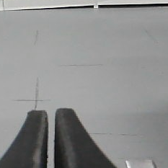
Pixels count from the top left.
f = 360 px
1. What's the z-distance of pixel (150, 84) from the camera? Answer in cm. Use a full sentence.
Pixel (150, 84) is at a depth of 208.2 centimeters.
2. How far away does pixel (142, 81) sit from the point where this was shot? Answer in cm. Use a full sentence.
From the lens, pixel (142, 81) is about 211.3 centimeters away.
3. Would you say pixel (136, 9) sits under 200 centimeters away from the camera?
No
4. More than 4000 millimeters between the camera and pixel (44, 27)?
No
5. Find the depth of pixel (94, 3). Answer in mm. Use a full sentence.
Pixel (94, 3) appears at a camera distance of 3273 millimeters.
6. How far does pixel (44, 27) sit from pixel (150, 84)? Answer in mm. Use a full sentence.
The Euclidean distance from pixel (150, 84) to pixel (44, 27) measures 1096 millimeters.
